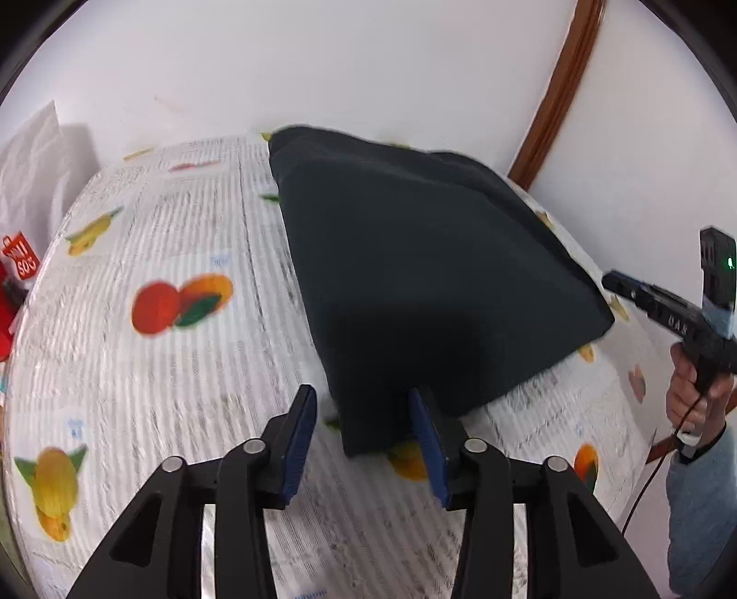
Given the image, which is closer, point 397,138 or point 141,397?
point 141,397

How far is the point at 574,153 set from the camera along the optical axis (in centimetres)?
47.3

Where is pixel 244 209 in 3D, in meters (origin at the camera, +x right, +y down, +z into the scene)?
(-0.116, -0.105, 0.241)

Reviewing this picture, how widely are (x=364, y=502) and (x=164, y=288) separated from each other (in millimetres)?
189

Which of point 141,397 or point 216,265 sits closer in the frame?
point 141,397

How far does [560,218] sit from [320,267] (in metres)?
0.751

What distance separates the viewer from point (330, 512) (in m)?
0.114

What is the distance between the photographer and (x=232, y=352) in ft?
0.502

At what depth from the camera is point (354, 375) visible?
11.2cm

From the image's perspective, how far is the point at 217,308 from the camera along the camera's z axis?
0.552ft

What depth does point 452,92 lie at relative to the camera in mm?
397

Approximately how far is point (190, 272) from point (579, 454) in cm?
33.7

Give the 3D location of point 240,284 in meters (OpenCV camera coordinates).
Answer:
(-0.088, -0.024, 0.185)

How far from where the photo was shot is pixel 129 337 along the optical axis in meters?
0.136

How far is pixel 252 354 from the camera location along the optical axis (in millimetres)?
156

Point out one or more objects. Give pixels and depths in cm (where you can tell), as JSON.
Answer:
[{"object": "counter", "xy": [138, 369], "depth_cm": 12.7}, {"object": "dark garment", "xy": [415, 277]}]

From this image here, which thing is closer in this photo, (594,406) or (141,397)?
(141,397)

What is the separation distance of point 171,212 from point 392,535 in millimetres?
314
